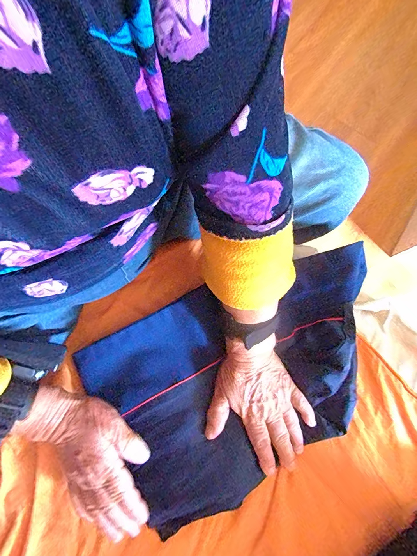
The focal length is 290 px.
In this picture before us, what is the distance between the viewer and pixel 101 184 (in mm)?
181

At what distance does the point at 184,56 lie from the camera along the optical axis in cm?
14.5

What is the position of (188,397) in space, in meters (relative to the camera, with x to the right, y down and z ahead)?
(-0.026, 0.148, 0.360)

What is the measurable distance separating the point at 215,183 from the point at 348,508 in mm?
413

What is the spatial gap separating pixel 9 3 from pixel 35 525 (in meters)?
0.48

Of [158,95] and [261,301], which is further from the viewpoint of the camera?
[261,301]

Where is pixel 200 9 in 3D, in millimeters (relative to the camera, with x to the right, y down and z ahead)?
(-4, -121, 130)

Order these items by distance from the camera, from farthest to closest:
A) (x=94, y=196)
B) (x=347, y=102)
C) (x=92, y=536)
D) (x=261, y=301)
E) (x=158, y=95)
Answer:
1. (x=347, y=102)
2. (x=92, y=536)
3. (x=261, y=301)
4. (x=94, y=196)
5. (x=158, y=95)

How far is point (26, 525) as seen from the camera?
0.34m

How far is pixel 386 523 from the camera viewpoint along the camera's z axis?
346 mm

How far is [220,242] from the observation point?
0.841ft

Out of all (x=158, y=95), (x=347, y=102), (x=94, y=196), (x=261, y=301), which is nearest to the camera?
(x=158, y=95)

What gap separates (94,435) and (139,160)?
270mm

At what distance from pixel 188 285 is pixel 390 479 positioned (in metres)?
0.35

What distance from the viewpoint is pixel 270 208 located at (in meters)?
0.23

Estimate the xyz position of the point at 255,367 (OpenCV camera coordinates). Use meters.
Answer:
(0.056, 0.107, 0.343)

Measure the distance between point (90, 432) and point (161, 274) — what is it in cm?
21.3

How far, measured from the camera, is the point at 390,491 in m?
0.35

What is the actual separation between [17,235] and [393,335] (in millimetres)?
455

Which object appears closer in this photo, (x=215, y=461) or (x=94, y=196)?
(x=94, y=196)

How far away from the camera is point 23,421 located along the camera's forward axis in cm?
28.1

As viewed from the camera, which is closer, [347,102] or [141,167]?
[141,167]

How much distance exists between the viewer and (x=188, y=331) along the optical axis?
362 mm
